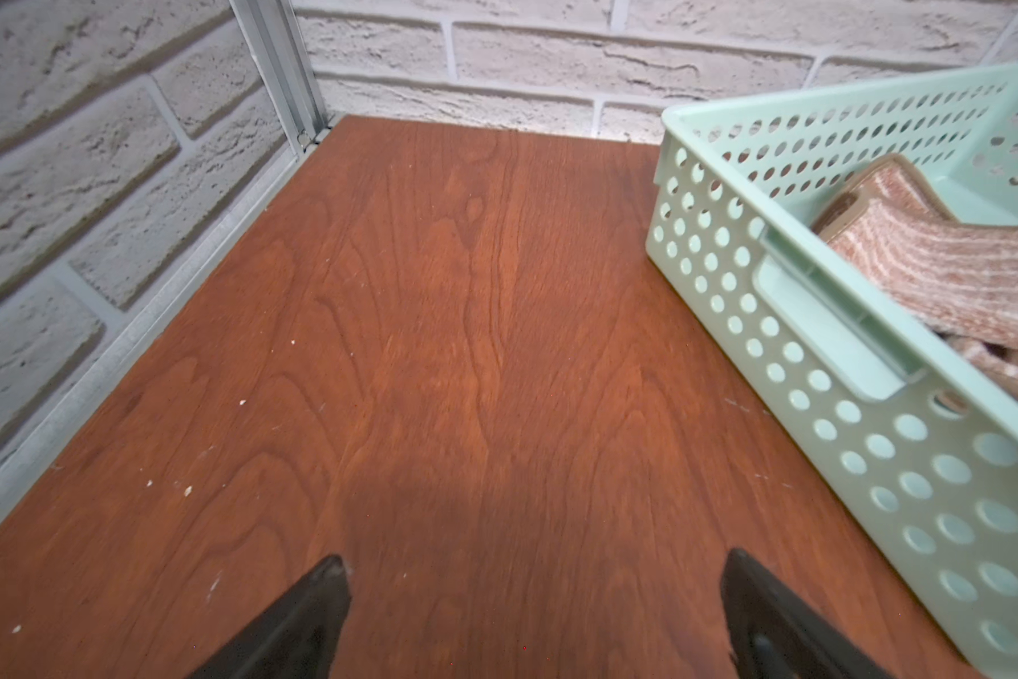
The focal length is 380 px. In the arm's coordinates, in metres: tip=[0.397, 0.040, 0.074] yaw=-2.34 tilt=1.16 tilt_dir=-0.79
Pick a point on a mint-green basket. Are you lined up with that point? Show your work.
Mint-green basket: at (966, 492)
Spot straight below the gripper: (532, 602)
Error right in the image ≈ 0.132 m
Error up in the image ≈ 0.020 m
Image right, in the arm's axes = (cos(yaw), sin(yaw)) = (cos(-2.34), sin(-2.34)) = (-0.696, -0.718)
Image up, in the arm's axes = (-sin(yaw), cos(yaw)) = (0.718, -0.696)
Move = error right × image right + error up × image up = 0.132 × (-0.696, -0.718) + 0.020 × (0.718, -0.696) = (-0.078, -0.109) m
Goal = tip + move = (0.397, 0.040) + (-0.078, -0.109) = (0.319, -0.069) m
Distance to move = √((-0.078)² + (-0.109)²) = 0.134 m
Lined up (within 0.02 m)? 0.134 ≥ 0.02, so no
